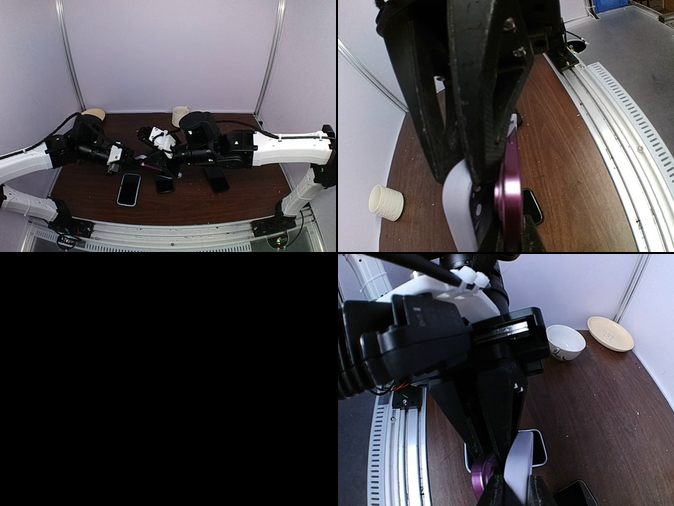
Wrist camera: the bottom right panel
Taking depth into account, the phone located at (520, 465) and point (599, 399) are 0.442 metres apart.
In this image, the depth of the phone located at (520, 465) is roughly 0.088 metres.
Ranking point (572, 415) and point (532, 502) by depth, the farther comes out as point (572, 415).
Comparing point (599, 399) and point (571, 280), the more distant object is point (571, 280).
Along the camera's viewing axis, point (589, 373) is 0.521 metres out.
